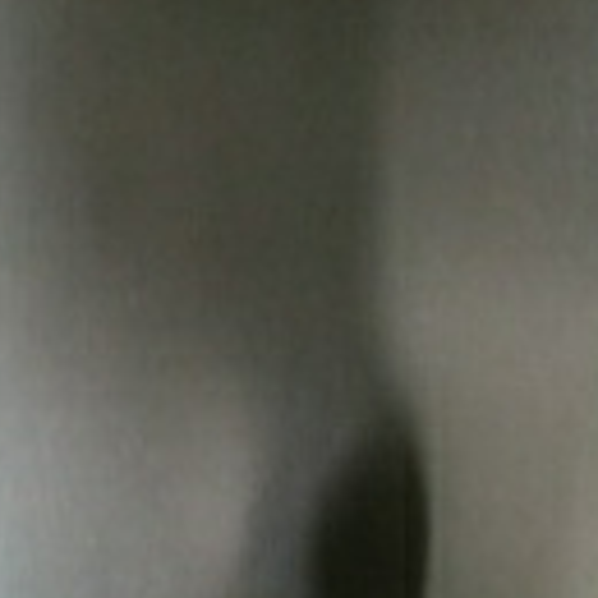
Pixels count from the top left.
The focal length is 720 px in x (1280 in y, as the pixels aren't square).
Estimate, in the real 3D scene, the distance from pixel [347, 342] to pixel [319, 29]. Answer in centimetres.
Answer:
1.9 centimetres
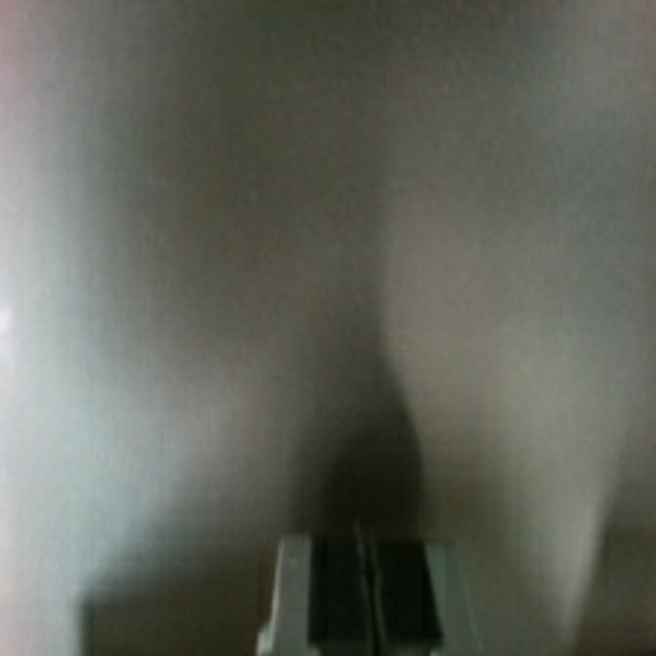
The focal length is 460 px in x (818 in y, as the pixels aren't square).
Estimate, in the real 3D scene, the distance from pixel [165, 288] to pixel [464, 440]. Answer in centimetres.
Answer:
5.2 centimetres
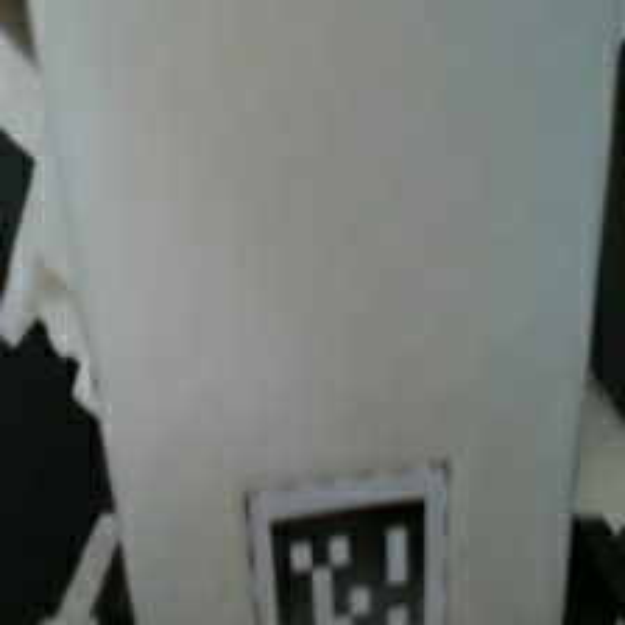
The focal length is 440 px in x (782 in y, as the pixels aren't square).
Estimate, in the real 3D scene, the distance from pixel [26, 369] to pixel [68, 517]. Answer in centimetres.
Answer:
5.3 centimetres
